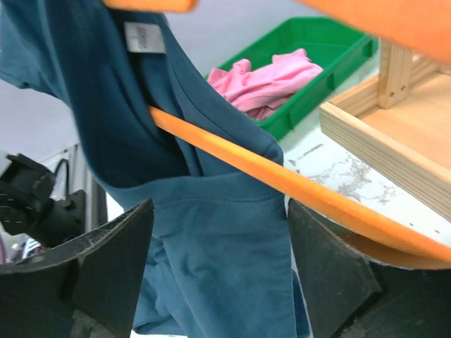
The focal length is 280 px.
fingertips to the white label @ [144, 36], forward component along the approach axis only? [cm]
5.1 centimetres

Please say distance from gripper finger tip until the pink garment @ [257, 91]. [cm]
36.2 centimetres

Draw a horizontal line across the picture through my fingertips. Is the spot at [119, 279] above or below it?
below

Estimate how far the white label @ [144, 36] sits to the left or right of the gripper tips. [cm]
3.5 centimetres to the left

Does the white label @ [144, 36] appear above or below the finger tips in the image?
above

